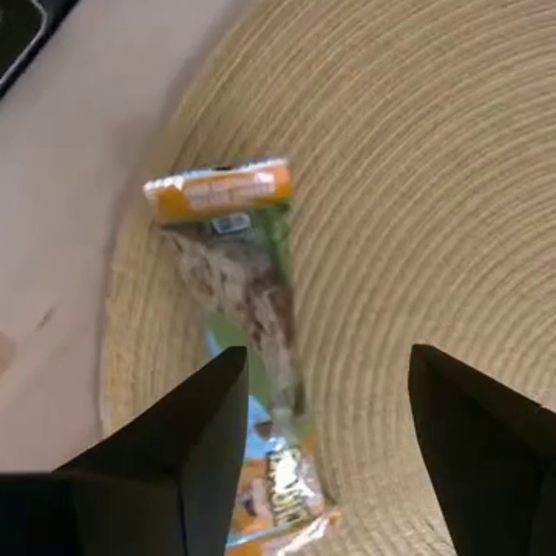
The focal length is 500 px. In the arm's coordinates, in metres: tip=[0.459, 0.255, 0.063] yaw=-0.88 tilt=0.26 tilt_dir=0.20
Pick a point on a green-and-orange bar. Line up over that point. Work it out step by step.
Green-and-orange bar: at (247, 317)
Going straight down, the gripper lands at: (292, 319)
Offset right in the image ≈ -0.014 m
Offset up in the image ≈ 0.002 m
Image right, in the arm's axes = (cos(yaw), sin(yaw)) = (cos(-0.88), sin(-0.88)) = (0.637, -0.771)
Image up, in the arm's axes = (-sin(yaw), cos(yaw)) = (0.771, 0.637)
Move = offset right * image right + offset up * image up = -0.014 * (0.637, -0.771) + 0.002 * (0.771, 0.637) = (-0.007, 0.012) m
Goal = tip + move = (0.459, 0.255) + (-0.007, 0.012) = (0.452, 0.267) m
Distance to move = sqrt((-0.007)^2 + 0.012^2) = 0.014 m
Lined up before the move (within 0.02 m)? 0.014 < 0.02, so yes
